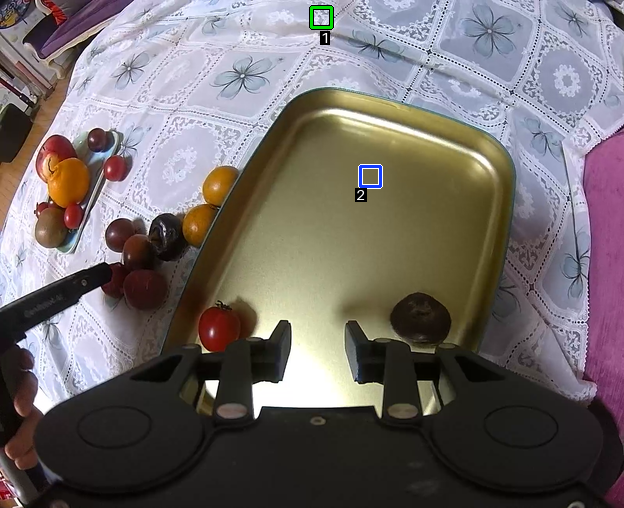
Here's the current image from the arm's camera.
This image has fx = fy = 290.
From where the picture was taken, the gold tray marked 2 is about 24.6cm away.
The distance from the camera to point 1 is 27.4cm.
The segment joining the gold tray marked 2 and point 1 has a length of 23.4cm.
